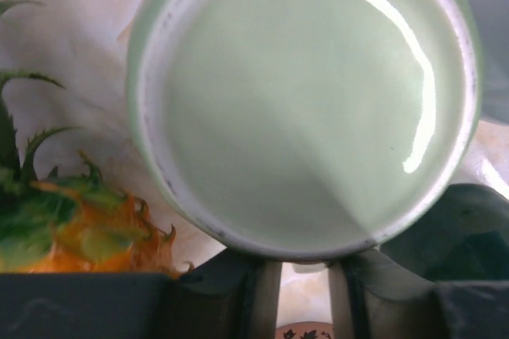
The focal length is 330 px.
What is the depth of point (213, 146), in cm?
8.0
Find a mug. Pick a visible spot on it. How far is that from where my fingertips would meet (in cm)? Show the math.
Where the fingertips would meet: at (302, 218), depth ≈ 14.9 cm
Mug: at (305, 90), depth ≈ 7.8 cm
Ahead = object depth - fingertip depth = 7.8 - 14.9 = -7.1 cm
Right of the fingertips ≈ 0.1 cm
Down from the fingertips ≈ -3.9 cm
Total distance = √(ahead² + right² + down²) = √((-7.1)² + 0.1² + (-3.9)²) = 8.1 cm
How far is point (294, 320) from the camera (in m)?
0.21
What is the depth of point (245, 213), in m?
0.09
